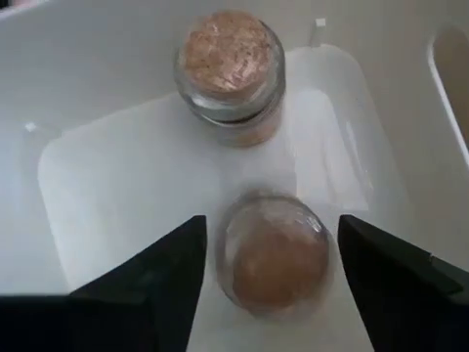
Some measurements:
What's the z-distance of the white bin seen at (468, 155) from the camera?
Approximately 11.0 cm.

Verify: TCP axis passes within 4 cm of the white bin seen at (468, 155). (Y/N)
N.

